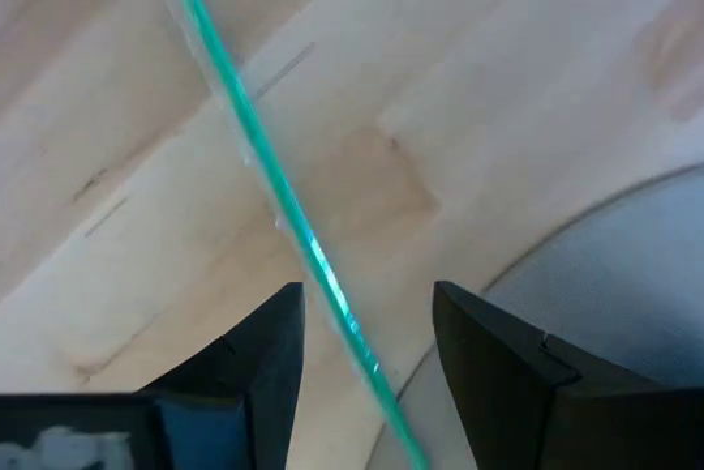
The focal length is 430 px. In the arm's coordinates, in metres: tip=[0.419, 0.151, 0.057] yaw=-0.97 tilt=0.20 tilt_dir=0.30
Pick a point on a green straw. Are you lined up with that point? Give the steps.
Green straw: pixel (323, 282)
Spot straight below the gripper: (356, 252)
Offset right in the image ≈ -0.013 m
Offset up in the image ≈ -0.012 m
Image right, in the arm's axes = (cos(yaw), sin(yaw)) = (cos(-0.97), sin(-0.97)) = (0.565, -0.825)
Image up, in the arm's axes = (-sin(yaw), cos(yaw)) = (0.825, 0.565)
Move = offset right × image right + offset up × image up = -0.013 × (0.565, -0.825) + (-0.012) × (0.825, 0.565) = (-0.017, 0.004) m
Target = tip + move = (0.419, 0.151) + (-0.017, 0.004) = (0.402, 0.155) m
Length of the move = √((-0.017)² + 0.004²) = 0.017 m
Lined up (within 0.02 m)? 0.017 < 0.02, so yes
